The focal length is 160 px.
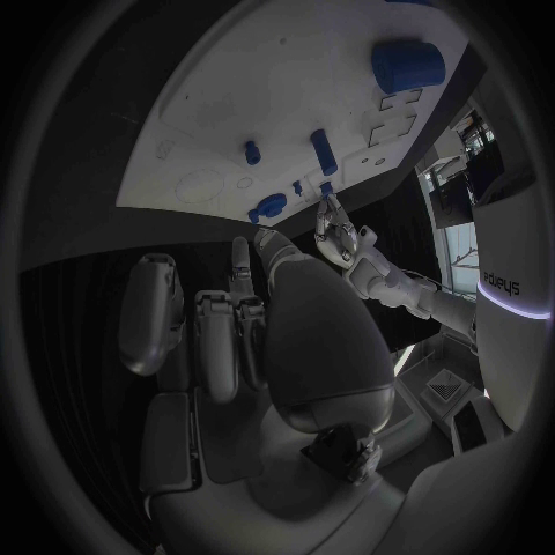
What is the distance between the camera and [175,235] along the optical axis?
259mm

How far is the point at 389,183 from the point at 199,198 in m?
0.562

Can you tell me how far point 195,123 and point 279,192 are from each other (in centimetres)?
20.4

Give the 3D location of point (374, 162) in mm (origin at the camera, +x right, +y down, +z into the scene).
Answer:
(192, -176, 229)

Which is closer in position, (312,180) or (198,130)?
(198,130)

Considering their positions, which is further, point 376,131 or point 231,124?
point 376,131

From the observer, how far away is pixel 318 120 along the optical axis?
0.115 meters

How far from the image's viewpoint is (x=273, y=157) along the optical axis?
0.151 meters

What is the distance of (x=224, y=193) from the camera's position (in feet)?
0.677

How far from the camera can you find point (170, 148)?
0.327 ft

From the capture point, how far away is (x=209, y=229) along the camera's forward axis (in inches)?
12.26

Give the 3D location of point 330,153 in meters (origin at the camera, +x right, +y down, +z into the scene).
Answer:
(0.055, -0.098, 0.128)

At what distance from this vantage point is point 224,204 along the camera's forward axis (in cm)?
23.4

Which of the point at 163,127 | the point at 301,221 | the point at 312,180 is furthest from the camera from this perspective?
the point at 301,221

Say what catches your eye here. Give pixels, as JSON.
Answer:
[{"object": "blue cylinder", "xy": [408, 64]}]

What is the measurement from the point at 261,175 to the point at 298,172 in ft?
0.269

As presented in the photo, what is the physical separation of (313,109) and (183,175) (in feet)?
0.458

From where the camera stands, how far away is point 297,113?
0.103 m
